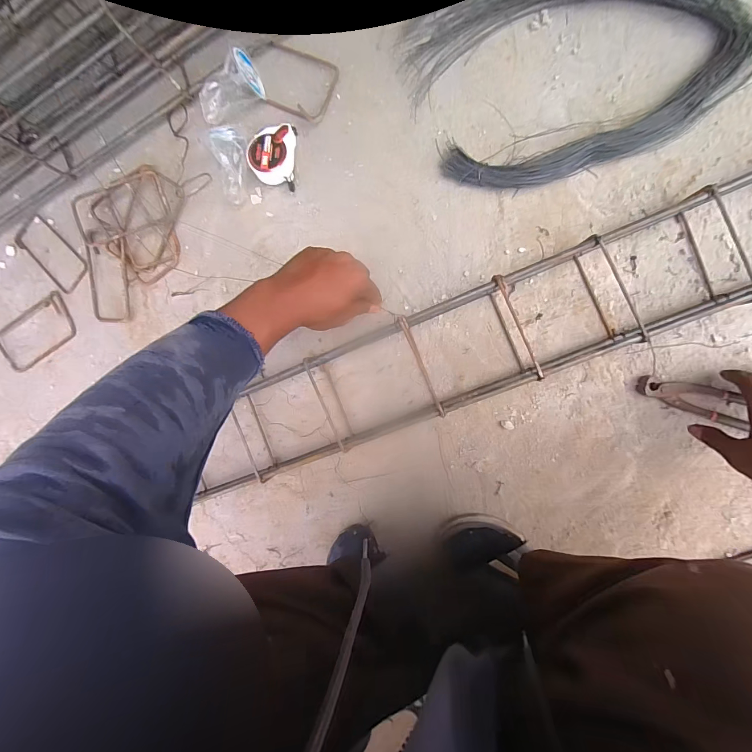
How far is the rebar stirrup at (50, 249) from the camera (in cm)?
61.7
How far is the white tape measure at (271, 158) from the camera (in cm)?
52.7
